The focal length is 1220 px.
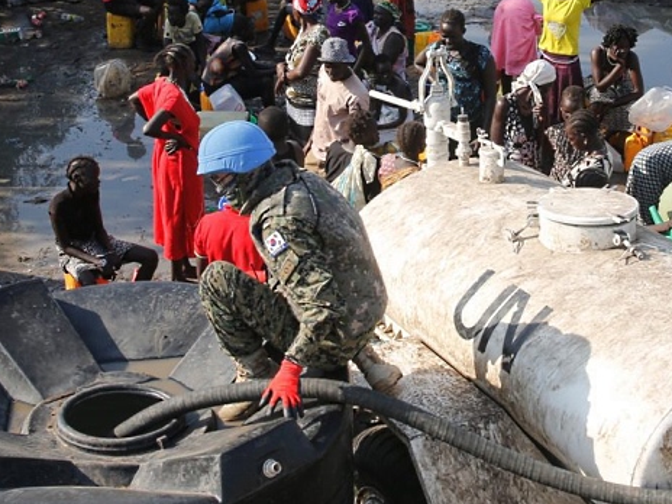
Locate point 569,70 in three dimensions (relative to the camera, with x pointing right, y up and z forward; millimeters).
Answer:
(1812, 1407, 9241)

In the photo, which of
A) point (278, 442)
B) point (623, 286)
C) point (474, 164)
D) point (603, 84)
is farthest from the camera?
point (603, 84)

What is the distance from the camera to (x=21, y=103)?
1208 centimetres

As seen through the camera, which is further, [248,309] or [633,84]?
[633,84]

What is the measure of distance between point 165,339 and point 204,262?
75.2 inches

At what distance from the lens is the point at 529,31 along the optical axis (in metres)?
9.74

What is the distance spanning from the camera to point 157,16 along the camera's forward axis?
43.7 feet

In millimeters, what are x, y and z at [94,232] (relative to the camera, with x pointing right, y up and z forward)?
(-1416, 125, 7377)

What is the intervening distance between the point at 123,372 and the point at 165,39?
8742 millimetres

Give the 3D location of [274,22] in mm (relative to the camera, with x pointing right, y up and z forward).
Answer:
(-718, 2696, 14232)

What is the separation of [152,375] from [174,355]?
158 mm

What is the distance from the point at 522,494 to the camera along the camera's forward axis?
183 inches

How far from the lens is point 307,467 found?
3.85 meters

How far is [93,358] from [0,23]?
10.6 m

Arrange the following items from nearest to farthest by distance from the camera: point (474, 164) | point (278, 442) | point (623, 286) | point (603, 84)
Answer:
point (278, 442)
point (623, 286)
point (474, 164)
point (603, 84)

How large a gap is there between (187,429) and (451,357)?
1.54 meters

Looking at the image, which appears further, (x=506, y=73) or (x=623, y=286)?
(x=506, y=73)

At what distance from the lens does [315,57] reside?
363 inches

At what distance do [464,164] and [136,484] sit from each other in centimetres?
299

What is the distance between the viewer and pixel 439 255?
5.49m

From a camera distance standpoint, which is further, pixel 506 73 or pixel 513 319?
pixel 506 73

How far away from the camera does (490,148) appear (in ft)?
19.4

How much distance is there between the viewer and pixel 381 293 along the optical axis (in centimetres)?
443
